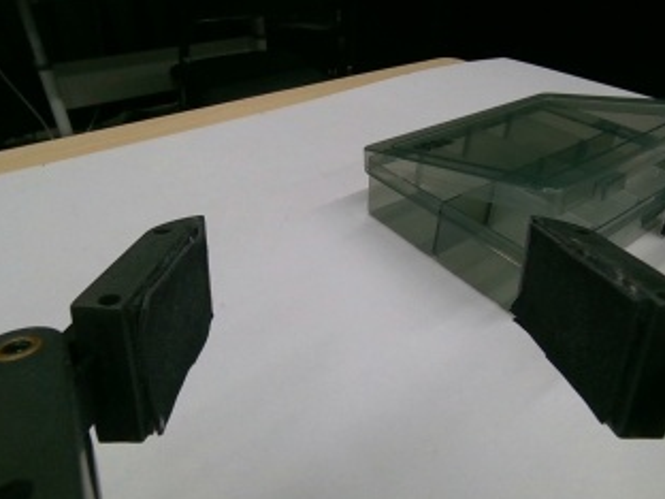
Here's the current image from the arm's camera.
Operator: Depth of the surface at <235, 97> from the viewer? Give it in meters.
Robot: 1.10 m
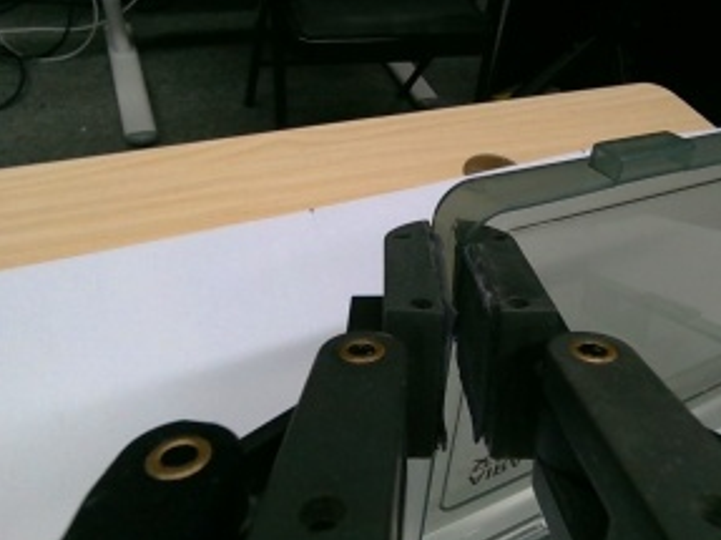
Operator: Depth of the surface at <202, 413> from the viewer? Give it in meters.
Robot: 0.23 m
